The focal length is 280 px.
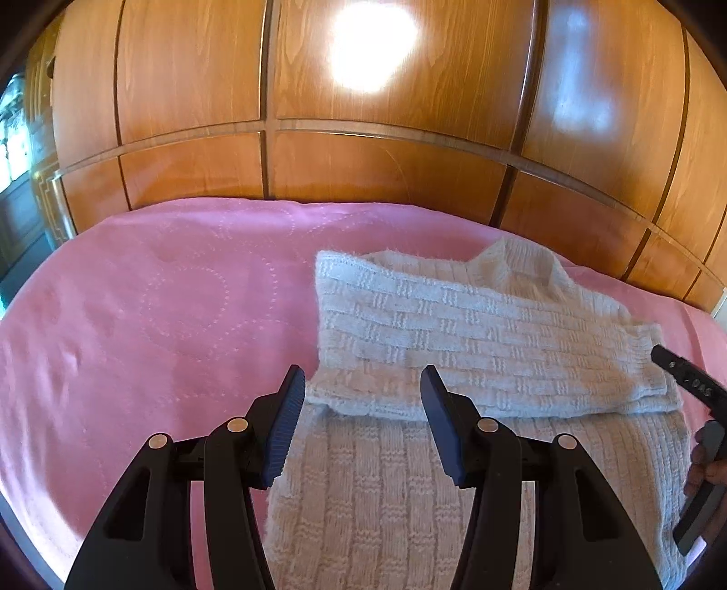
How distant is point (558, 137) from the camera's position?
1.036 feet

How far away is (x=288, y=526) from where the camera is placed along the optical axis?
0.381 ft

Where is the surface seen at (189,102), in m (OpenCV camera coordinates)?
(-0.312, -0.354, 0.327)

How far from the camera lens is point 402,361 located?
0.622ft

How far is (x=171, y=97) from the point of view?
0.314 m

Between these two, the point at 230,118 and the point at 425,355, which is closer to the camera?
the point at 425,355

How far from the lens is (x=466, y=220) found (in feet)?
1.329

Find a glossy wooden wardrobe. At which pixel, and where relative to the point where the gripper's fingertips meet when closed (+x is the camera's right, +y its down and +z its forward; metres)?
[363,159], offset (-0.001, -0.263, 0.277)

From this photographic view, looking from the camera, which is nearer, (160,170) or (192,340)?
(192,340)

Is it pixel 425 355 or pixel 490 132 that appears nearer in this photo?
pixel 425 355

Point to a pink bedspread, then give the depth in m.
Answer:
[159,317], 0.219 m

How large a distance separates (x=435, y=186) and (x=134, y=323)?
0.458 m

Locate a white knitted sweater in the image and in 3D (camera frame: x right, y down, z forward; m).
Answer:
[454,317], at (0.071, 0.013, 0.212)

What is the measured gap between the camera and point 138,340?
0.196 m

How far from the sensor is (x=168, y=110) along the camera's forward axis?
0.330 metres

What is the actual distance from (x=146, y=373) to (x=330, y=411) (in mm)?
159

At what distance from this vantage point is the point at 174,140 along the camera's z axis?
1.219 feet

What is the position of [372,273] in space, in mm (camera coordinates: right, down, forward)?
(7, -23, 234)

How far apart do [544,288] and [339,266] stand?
9.24 inches

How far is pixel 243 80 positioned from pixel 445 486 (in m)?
0.565
